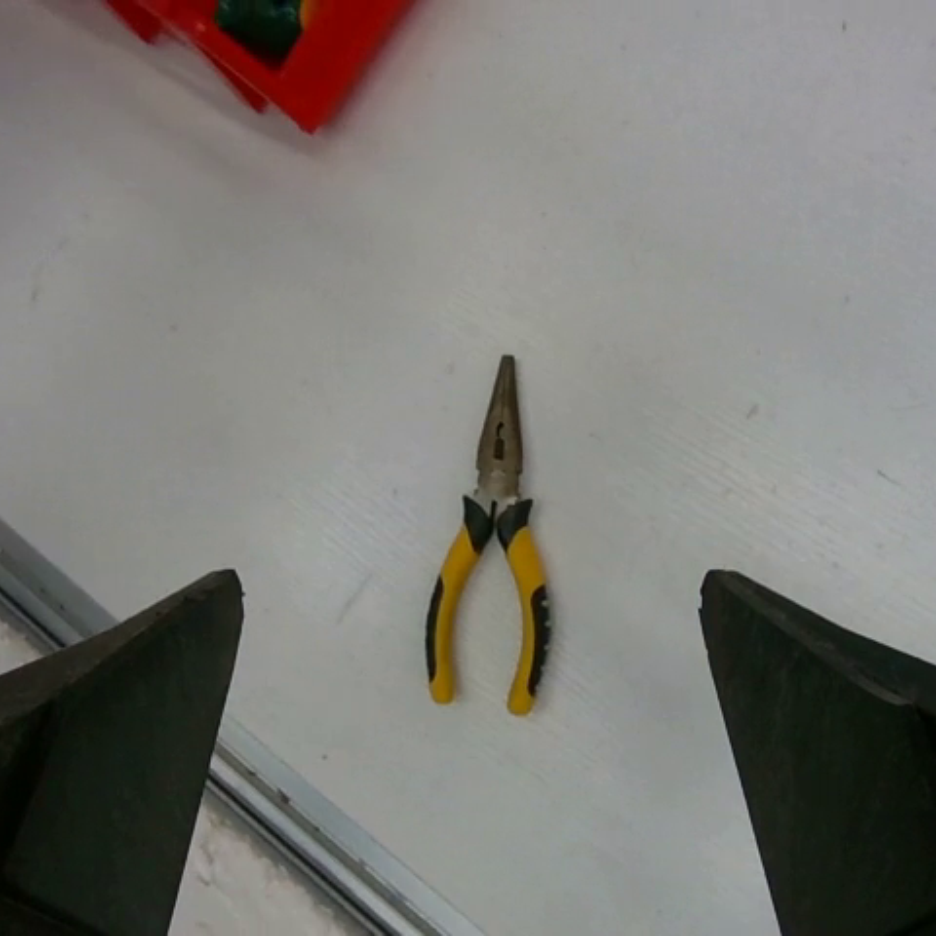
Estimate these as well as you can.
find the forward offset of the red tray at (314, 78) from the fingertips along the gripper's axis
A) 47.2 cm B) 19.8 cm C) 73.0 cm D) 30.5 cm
D) 30.5 cm
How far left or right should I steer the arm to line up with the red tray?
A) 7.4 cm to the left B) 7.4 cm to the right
A) 7.4 cm to the left
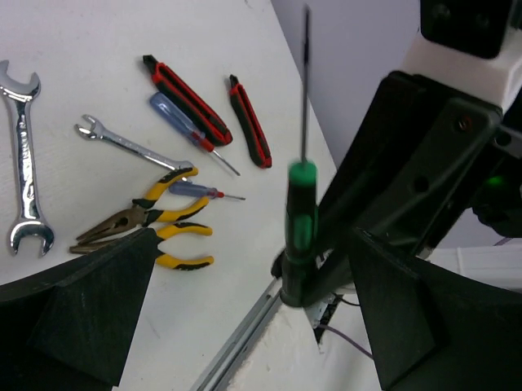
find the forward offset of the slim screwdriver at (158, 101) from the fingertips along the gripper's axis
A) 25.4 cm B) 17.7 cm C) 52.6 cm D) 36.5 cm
A) 25.4 cm
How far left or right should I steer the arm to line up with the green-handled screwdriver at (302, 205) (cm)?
1.9 cm to the right
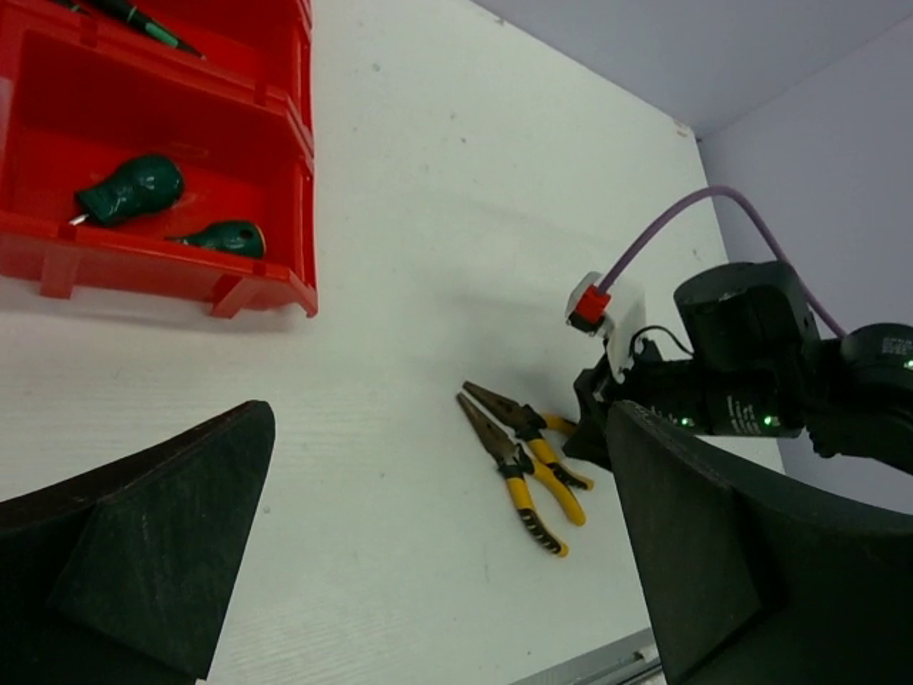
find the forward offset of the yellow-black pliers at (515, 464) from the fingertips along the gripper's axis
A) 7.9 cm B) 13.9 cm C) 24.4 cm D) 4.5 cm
B) 13.9 cm
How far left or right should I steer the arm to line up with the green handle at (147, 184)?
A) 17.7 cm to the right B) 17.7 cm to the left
B) 17.7 cm to the left
